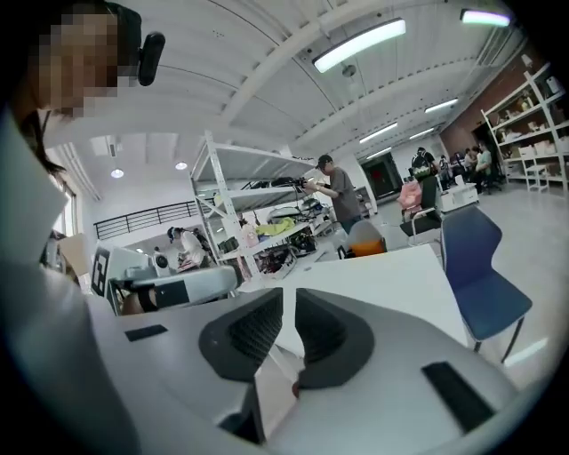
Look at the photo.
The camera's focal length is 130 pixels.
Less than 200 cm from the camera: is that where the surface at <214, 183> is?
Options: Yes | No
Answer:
Yes
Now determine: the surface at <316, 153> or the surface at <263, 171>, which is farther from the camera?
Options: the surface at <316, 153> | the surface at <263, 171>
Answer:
the surface at <316, 153>
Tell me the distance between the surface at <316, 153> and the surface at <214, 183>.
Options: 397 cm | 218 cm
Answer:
397 cm
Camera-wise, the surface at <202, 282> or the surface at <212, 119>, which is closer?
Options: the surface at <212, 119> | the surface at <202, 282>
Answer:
the surface at <202, 282>
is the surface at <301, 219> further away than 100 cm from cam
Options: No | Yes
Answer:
Yes
